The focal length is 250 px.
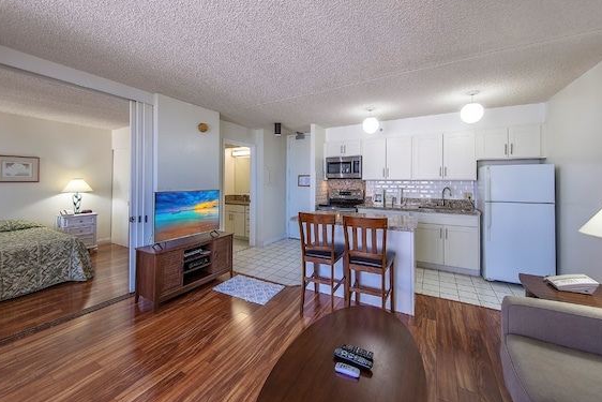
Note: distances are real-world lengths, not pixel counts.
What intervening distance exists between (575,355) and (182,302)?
317 centimetres

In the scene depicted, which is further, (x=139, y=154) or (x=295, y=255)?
(x=295, y=255)

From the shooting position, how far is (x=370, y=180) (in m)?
4.75

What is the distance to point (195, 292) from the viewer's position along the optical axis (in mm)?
3063

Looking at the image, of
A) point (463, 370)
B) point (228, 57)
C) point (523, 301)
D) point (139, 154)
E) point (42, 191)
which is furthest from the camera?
point (42, 191)

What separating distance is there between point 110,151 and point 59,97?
218cm

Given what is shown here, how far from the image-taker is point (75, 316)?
2439mm

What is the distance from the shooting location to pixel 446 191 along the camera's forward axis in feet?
13.8

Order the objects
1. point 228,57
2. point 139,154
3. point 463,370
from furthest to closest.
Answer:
point 139,154 > point 228,57 > point 463,370

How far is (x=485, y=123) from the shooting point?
382 cm

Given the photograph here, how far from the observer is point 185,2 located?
1.57 metres

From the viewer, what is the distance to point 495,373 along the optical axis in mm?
1787

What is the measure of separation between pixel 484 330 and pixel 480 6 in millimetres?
2584

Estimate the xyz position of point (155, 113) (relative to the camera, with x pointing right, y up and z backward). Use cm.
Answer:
(-184, 110, -313)

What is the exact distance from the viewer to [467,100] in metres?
3.36

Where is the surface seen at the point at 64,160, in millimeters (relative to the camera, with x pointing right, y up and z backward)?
(-4397, 752, -4571)

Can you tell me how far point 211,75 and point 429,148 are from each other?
11.2ft

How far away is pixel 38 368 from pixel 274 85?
3202mm

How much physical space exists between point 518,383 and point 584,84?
3071 mm

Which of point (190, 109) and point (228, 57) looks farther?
point (190, 109)

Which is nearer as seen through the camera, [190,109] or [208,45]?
[208,45]

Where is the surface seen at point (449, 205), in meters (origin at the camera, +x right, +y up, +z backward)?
(2.46, -0.08, -4.17)

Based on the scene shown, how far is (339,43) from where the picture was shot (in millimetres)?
2024
